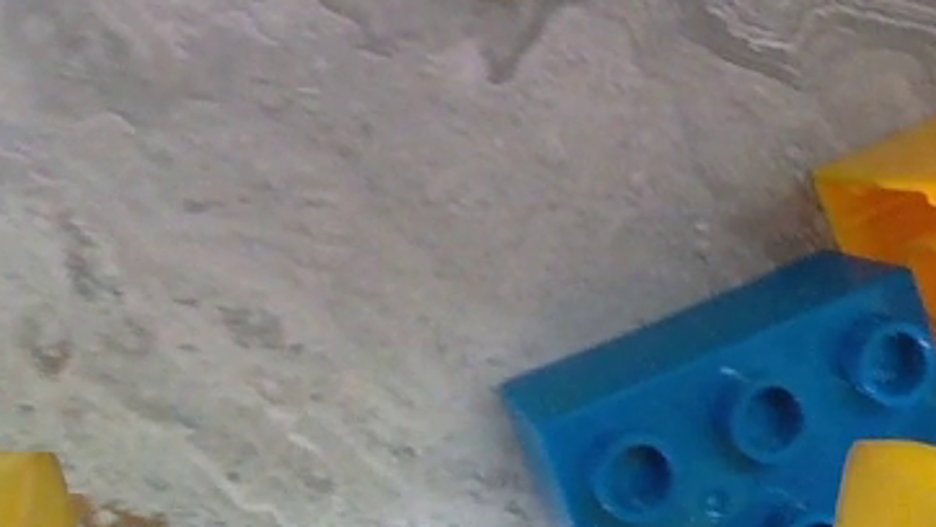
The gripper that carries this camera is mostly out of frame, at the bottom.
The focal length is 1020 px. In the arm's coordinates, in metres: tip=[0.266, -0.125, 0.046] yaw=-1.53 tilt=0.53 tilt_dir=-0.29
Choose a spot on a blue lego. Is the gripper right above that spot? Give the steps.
Blue lego: pixel (689, 443)
Spot straight below the gripper: (398, 418)
Gap right in the image ≈ 0.030 m
Gap up in the image ≈ 0.001 m
Image right, in the arm's axes = (cos(yaw), sin(yaw)) = (cos(-1.53), sin(-1.53)) = (0.041, -0.999)
Image up, in the arm's axes = (-sin(yaw), cos(yaw)) = (0.999, 0.041)
Move = gap right · image right + gap up · image up = 0.030 · (0.041, -0.999) + 0.001 · (0.999, 0.041) = (0.002, -0.030) m
Goal = tip + move = (0.266, -0.125) + (0.002, -0.030) = (0.268, -0.155) m
Length of the move = √(0.002² + (-0.030)²) = 0.030 m
Lined up (within 0.02 m)? 0.030 ≥ 0.02, so no
